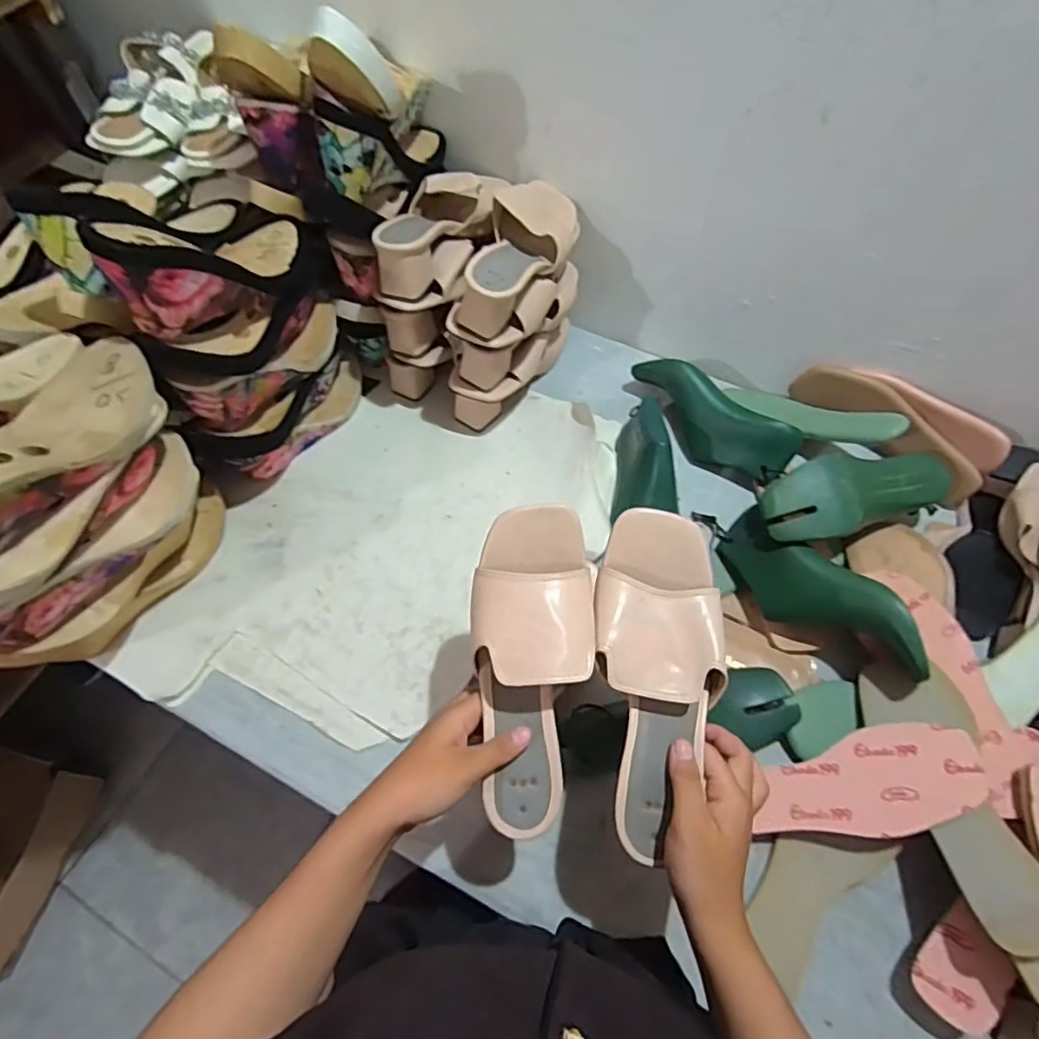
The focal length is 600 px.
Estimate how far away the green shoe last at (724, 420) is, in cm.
75.0
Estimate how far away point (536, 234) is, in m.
0.62
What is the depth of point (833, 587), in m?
0.57
